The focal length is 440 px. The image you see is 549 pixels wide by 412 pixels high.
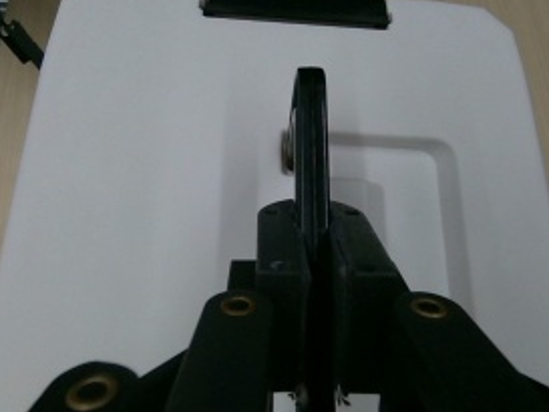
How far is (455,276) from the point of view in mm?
132

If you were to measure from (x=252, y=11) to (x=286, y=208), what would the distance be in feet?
0.27

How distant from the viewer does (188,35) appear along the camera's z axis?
146 millimetres

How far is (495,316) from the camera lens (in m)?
0.12

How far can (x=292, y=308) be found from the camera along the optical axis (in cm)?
7.5

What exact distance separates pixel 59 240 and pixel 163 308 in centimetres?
3.3

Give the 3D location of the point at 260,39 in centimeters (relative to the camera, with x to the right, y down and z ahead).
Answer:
(-0.5, -5.7, 15.0)

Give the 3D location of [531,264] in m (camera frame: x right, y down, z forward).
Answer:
(0.076, 0.017, 0.130)

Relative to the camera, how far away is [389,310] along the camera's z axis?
0.239 feet

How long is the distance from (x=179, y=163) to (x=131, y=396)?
3.17 inches

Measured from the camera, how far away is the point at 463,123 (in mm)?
149

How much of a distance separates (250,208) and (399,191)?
0.171 feet

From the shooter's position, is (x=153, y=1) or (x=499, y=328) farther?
(x=153, y=1)

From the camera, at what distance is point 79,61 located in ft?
0.45

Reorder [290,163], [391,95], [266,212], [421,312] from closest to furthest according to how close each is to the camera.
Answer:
1. [421,312]
2. [266,212]
3. [290,163]
4. [391,95]

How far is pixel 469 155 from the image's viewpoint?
14.4cm

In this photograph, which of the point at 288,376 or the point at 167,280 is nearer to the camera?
the point at 288,376

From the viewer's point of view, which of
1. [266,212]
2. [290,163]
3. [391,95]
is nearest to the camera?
[266,212]

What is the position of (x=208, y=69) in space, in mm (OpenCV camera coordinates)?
(-22, -44, 141)

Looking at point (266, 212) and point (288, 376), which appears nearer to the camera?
point (288, 376)

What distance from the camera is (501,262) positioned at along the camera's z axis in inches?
5.10

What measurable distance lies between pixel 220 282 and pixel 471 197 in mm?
82

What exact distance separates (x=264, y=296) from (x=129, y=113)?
0.08 m
